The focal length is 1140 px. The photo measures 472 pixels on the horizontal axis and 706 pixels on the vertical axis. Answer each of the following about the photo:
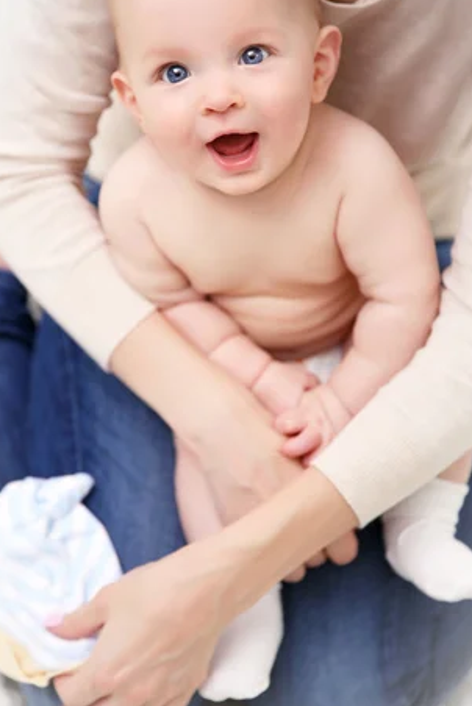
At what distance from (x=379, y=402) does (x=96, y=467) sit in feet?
0.89

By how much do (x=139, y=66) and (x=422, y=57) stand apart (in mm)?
227

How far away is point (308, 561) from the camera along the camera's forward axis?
3.10 feet

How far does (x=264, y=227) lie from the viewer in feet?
2.87

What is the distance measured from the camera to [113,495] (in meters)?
0.97

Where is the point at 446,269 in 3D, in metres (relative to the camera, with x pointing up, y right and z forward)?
(0.07, 0.17, 0.92)

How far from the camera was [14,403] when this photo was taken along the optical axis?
1.04 meters

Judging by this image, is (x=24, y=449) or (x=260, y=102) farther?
(x=24, y=449)

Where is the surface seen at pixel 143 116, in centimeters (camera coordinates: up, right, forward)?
(17, -7, 81)

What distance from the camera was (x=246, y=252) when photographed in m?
0.89

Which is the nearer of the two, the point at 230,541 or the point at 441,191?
the point at 230,541

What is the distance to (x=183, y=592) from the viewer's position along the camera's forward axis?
2.74ft

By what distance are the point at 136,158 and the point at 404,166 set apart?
0.72ft

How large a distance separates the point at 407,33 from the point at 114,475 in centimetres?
44

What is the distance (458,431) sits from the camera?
0.85m

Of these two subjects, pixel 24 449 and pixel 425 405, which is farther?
pixel 24 449

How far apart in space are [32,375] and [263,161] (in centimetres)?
36

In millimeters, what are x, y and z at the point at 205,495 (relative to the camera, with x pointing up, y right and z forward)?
(-118, -25, 942)

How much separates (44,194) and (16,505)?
26 cm

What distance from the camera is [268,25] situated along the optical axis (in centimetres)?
76

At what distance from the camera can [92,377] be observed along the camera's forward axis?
3.30 ft
